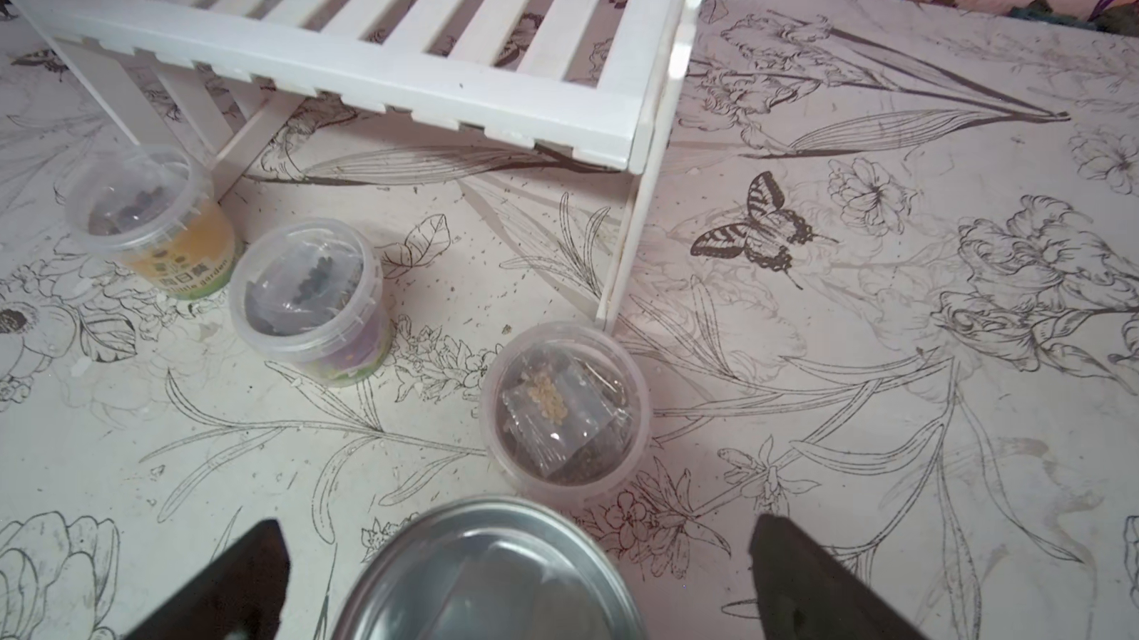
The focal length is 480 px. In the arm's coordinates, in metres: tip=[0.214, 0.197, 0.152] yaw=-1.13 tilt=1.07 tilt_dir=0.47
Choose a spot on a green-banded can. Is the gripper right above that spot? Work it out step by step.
Green-banded can: pixel (486, 609)
Going straight down, the gripper lands at: (528, 566)
Gap right in the picture ≈ -0.010 m
Gap up in the picture ≈ -0.009 m
Picture right, in the arm's axes = (cos(yaw), sin(yaw)) = (cos(-1.13), sin(-1.13)) = (0.427, -0.904)
Picture up, in the arm's axes = (-sin(yaw), cos(yaw)) = (0.904, 0.427)
Move = gap right × picture right + gap up × picture up = -0.010 × (0.427, -0.904) + (-0.009) × (0.904, 0.427) = (-0.012, 0.005) m
Goal = tip + move = (0.214, 0.197) + (-0.012, 0.005) = (0.202, 0.202) m
Distance to move = √((-0.012)² + 0.005²) = 0.013 m
Lined up (within 0.02 m)? 0.013 < 0.02, so yes
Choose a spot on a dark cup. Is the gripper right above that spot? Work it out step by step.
Dark cup: pixel (309, 299)
Going straight down, the gripper lands at: (528, 566)
Gap right in the picture ≈ -0.106 m
Gap up in the picture ≈ 0.108 m
Picture right, in the arm's axes = (cos(yaw), sin(yaw)) = (cos(-1.13), sin(-1.13)) = (0.427, -0.904)
Picture up, in the arm's axes = (-sin(yaw), cos(yaw)) = (0.904, 0.427)
Move = gap right × picture right + gap up × picture up = -0.106 × (0.427, -0.904) + 0.108 × (0.904, 0.427) = (0.052, 0.142) m
Goal = tip + move = (0.214, 0.197) + (0.052, 0.142) = (0.266, 0.339) m
Distance to move = √(0.052² + 0.142²) = 0.151 m
Lined up (within 0.02 m)? 0.151 ≥ 0.02, so no
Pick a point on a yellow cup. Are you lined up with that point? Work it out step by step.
Yellow cup: pixel (153, 225)
Going straight down, the gripper lands at: (528, 566)
Gap right in the picture ≈ -0.195 m
Gap up in the picture ≈ 0.145 m
Picture right, in the arm's axes = (cos(yaw), sin(yaw)) = (cos(-1.13), sin(-1.13)) = (0.427, -0.904)
Picture up, in the arm's axes = (-sin(yaw), cos(yaw)) = (0.904, 0.427)
Move = gap right × picture right + gap up × picture up = -0.195 × (0.427, -0.904) + 0.145 × (0.904, 0.427) = (0.048, 0.238) m
Goal = tip + move = (0.214, 0.197) + (0.048, 0.238) = (0.262, 0.435) m
Distance to move = √(0.048² + 0.238²) = 0.243 m
Lined up (within 0.02 m)? 0.243 ≥ 0.02, so no
